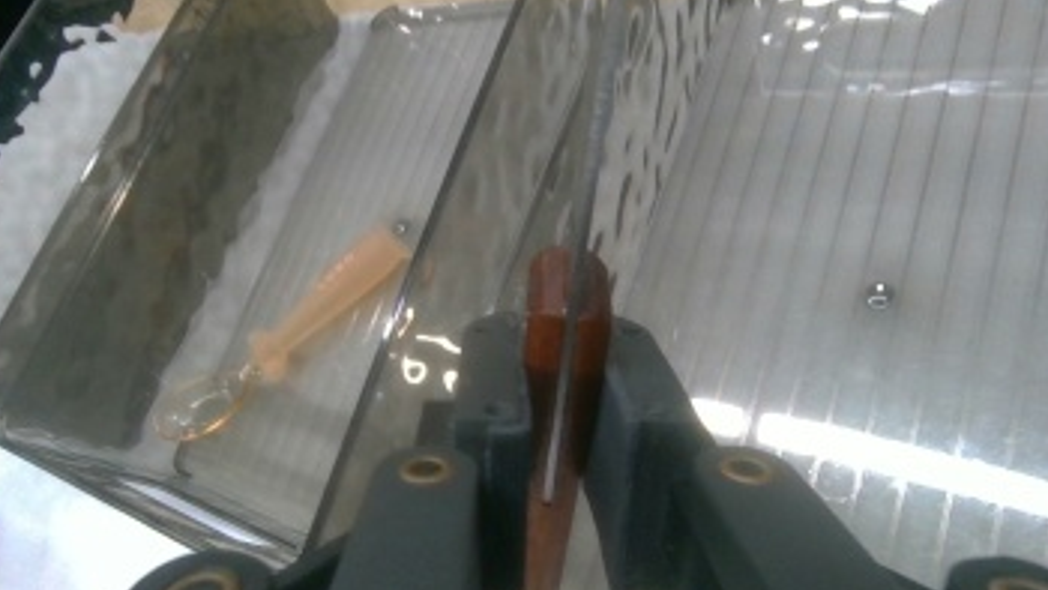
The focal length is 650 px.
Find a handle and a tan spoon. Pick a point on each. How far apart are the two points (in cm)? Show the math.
Handle: pixel (369, 265), depth ~ 26.0 cm
Tan spoon: pixel (196, 408), depth ~ 28.1 cm
Offset across the image ~ 10.0 cm
Depth offset = 28.1 - 26.0 = 2.1 cm
Distance = sqrt(offset across the image**2 + depth offset**2) = sqrt(10.0**2 + 2.1**2) = 10.2 cm
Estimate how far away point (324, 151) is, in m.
0.323
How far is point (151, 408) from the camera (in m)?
0.273
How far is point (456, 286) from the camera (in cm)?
18.5
